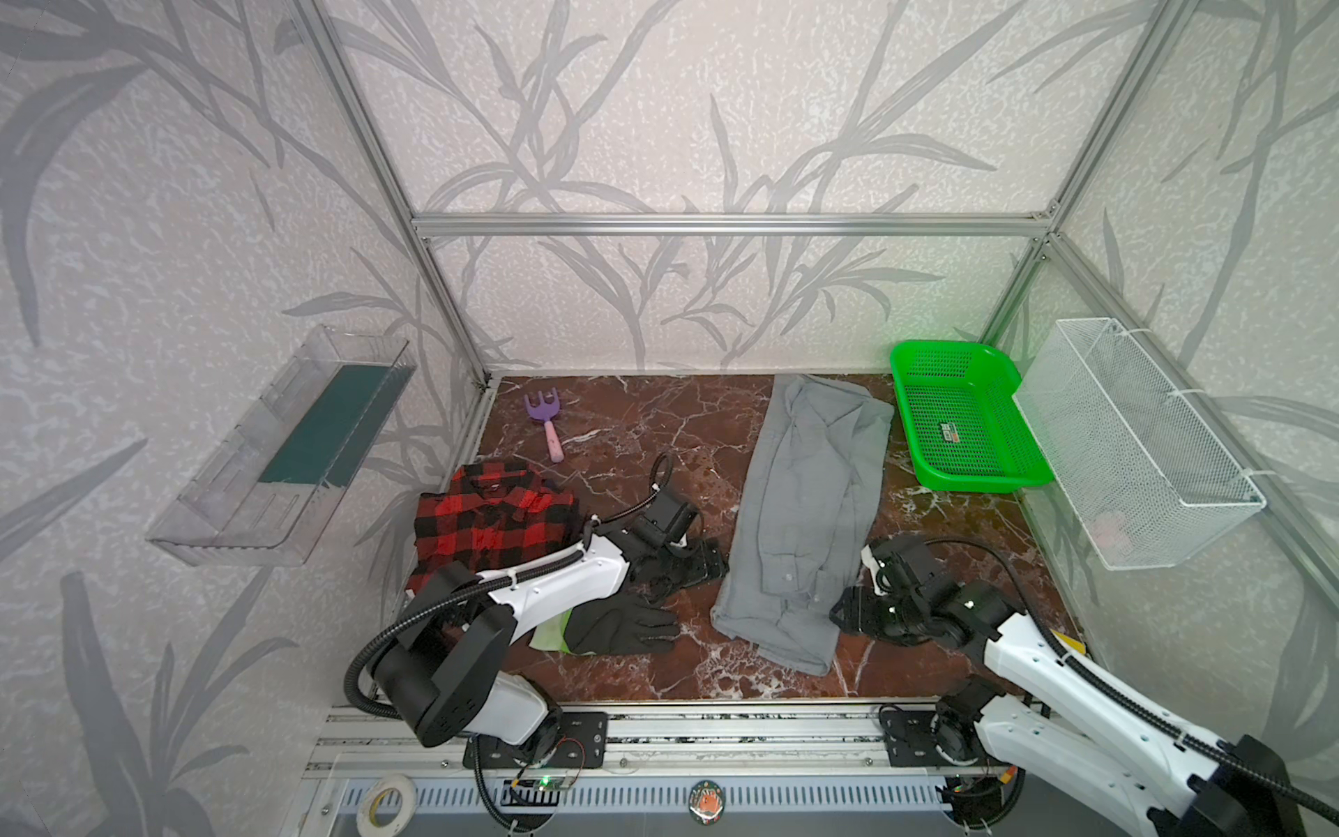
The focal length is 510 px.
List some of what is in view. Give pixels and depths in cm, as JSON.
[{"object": "round red emblem button", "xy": [707, 795], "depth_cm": 71.0}, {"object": "red black plaid shirt", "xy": [508, 507], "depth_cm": 92.7}, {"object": "purple pink toy rake", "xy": [545, 411], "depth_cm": 117.5}, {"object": "green plastic basket", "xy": [967, 426], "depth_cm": 114.4}, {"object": "white tape roll", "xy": [388, 804], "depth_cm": 71.2}]
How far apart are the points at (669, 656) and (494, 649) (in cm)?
46.0
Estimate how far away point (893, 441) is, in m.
1.124
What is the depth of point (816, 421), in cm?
112.4
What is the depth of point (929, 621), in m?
0.601
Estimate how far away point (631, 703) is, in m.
0.807
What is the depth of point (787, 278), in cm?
110.0
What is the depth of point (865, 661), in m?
0.833
